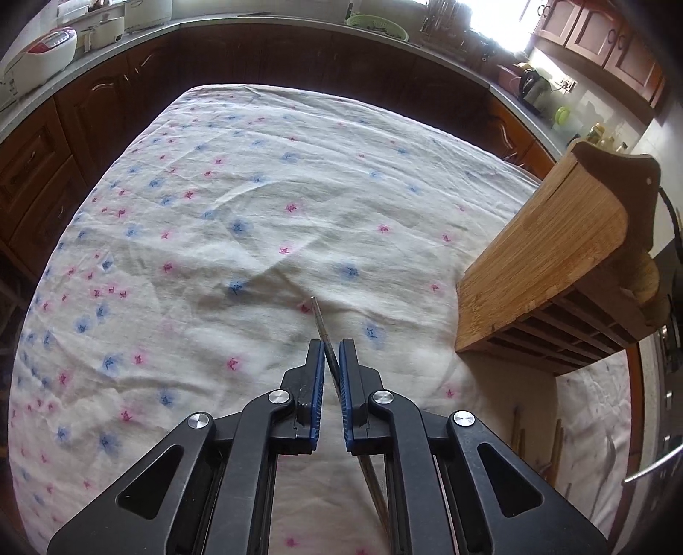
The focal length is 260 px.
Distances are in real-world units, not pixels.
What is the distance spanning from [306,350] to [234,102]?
1.016 feet

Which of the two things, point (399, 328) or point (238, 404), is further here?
point (399, 328)

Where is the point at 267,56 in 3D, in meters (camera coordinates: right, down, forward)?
(-0.261, -0.959, 0.807)

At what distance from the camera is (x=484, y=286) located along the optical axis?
153 mm

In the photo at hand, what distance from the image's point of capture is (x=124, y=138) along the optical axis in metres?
0.69

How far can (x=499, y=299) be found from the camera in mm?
132

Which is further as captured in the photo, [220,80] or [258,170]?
[220,80]

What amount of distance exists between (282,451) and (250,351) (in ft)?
0.24

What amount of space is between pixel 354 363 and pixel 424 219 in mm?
157

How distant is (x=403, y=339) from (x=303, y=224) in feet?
0.33

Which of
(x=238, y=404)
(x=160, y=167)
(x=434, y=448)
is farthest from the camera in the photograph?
(x=160, y=167)

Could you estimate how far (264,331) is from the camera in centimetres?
14.0

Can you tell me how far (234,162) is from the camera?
201 millimetres

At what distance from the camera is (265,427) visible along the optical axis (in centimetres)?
6.5

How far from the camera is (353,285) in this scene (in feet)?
0.54

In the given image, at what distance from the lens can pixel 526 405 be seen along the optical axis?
14.7cm

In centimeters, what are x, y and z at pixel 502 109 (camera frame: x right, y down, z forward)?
(69.5, -68.4, 71.2)

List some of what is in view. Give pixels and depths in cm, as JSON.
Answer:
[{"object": "slatted bamboo utensil rack", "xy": [551, 273], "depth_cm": 9.3}]
